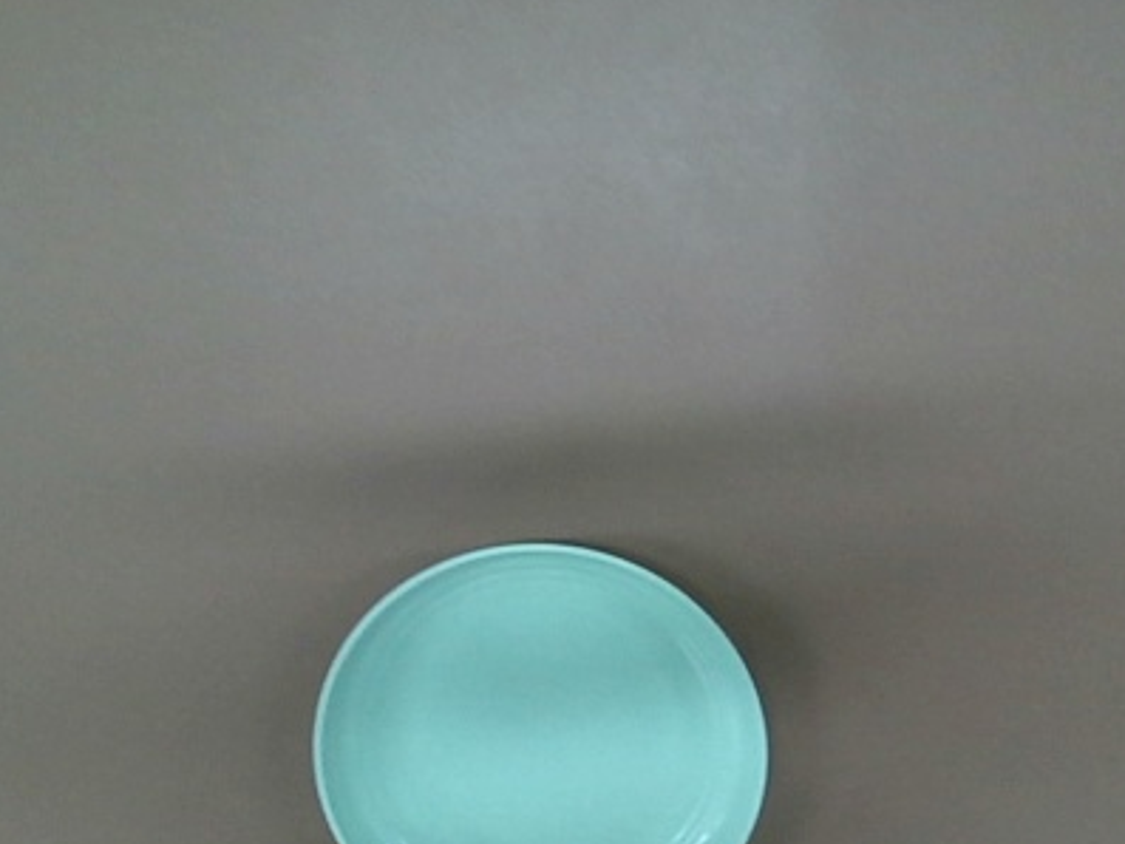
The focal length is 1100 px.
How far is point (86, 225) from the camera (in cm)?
45.1
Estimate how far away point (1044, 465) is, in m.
0.479
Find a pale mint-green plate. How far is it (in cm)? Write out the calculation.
Pixel: (545, 749)
Edges: (315, 751), (766, 751)
Size in pixels = 766 - 315 = 451 px
Real size ≈ 19.7 cm
Depth = focal length × real size / size in pixels = 1100 × 19.7 / 451 = 48.0 cm
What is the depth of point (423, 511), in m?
0.482
